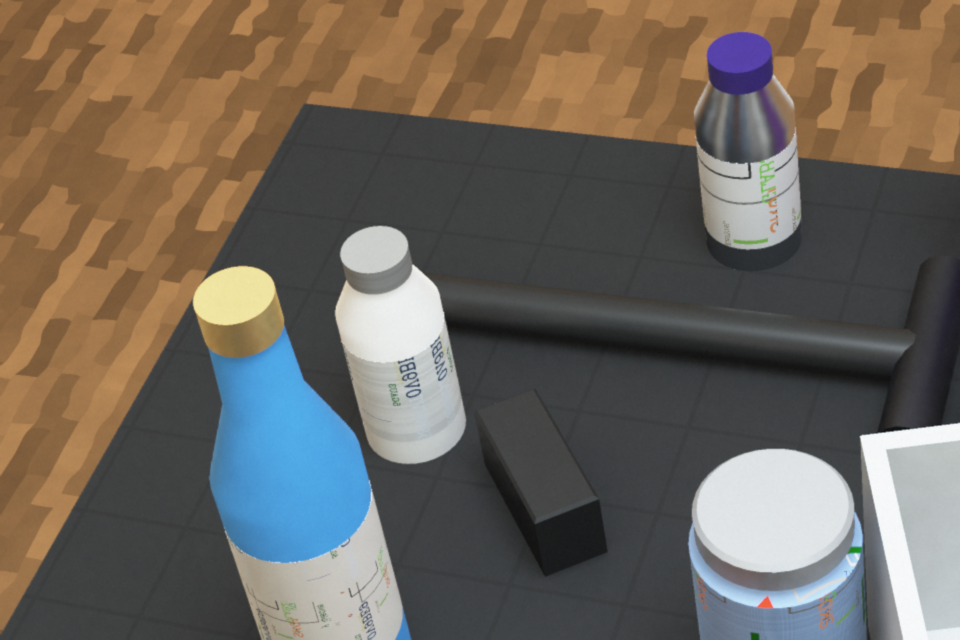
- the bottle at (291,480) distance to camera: 88.0 cm
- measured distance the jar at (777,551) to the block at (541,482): 17.3 cm
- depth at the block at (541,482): 101.5 cm
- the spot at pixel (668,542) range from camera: 103.2 cm
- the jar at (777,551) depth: 86.5 cm
